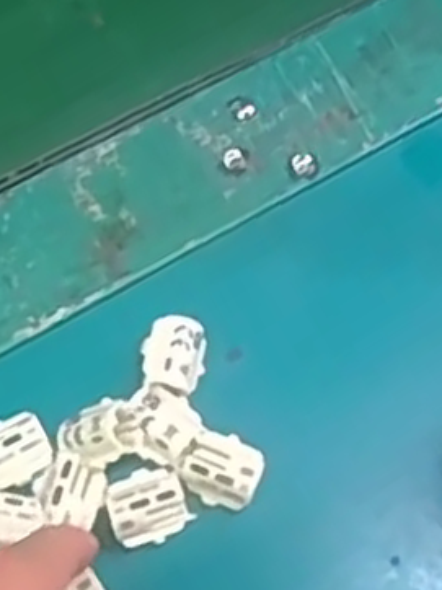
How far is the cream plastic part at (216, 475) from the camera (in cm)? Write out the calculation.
Opposite edges: (187, 448), (256, 490)
Physical size ~ 2.3 cm
Size in the image = sqrt((256 - 187)**2 + (490 - 448)**2) = 81 px
Focal length ~ 1120 px
Depth = focal length * physical size / size in the image = 1120 * 2.3 / 81 = 31.8 cm
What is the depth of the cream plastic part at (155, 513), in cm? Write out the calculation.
Opposite edges: (110, 524), (184, 493)
Physical size ~ 2.3 cm
Size in the image = sqrt((184 - 110)**2 + (524 - 493)**2) = 80 px
Depth = focal length * physical size / size in the image = 1120 * 2.3 / 80 = 32.2 cm
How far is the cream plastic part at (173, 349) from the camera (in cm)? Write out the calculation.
Opposite edges: (178, 314), (178, 390)
Physical size ~ 2.3 cm
Size in the image = 390 - 314 = 76 px
Depth = focal length * physical size / size in the image = 1120 * 2.3 / 76 = 33.9 cm
